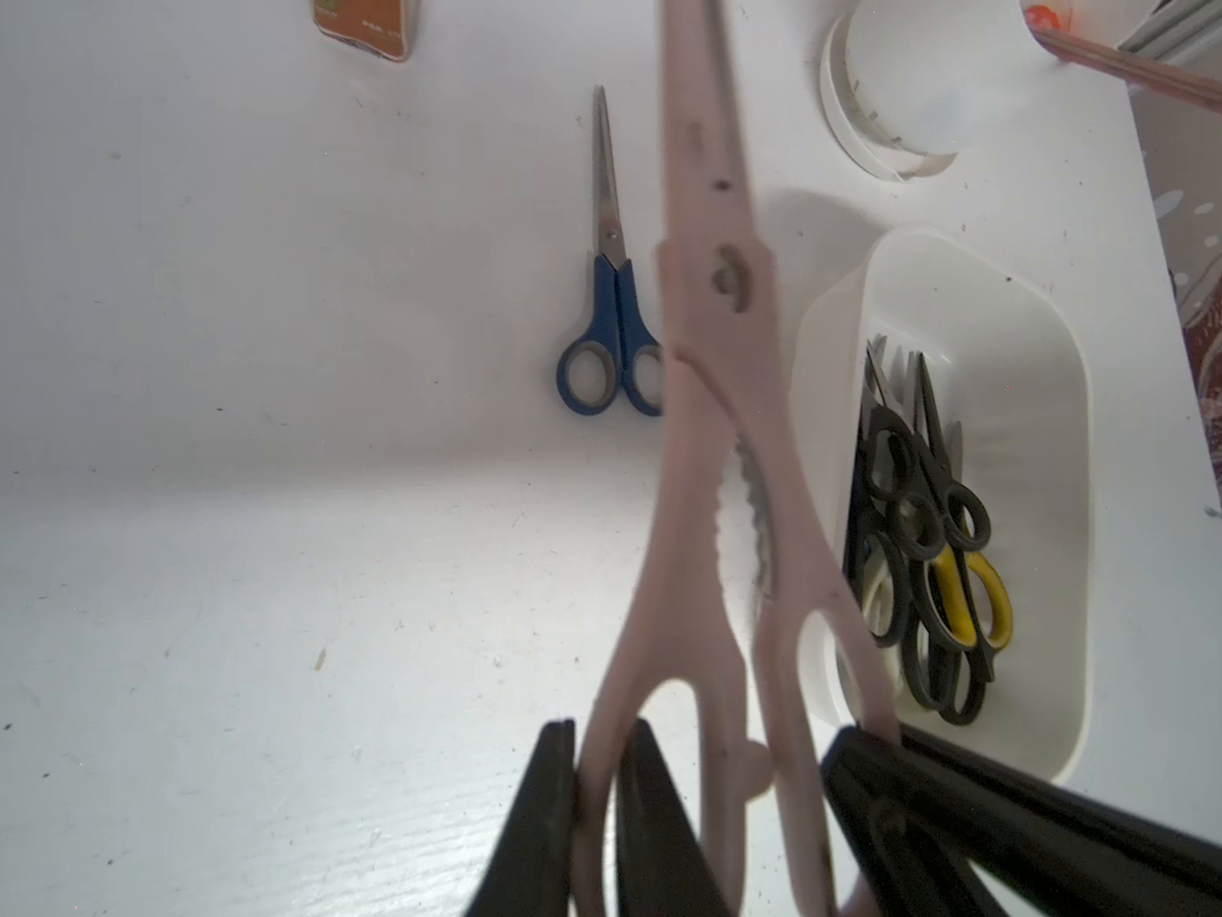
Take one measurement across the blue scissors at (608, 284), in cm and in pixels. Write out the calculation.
True span ≈ 15.1 cm
Edges: (608, 121), (608, 406)
Apparent span = 406 - 121 = 285 px
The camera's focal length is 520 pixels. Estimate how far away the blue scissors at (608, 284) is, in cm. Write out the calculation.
Depth = focal length × true span / apparent span = 520 × 15.1 / 285 = 27.6 cm
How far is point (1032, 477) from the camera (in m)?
0.287
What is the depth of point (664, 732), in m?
0.244
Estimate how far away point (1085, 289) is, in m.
0.406
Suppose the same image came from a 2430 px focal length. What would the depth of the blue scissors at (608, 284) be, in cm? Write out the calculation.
Depth = focal length × true span / apparent span = 2430 × 15.1 / 285 = 128.7 cm
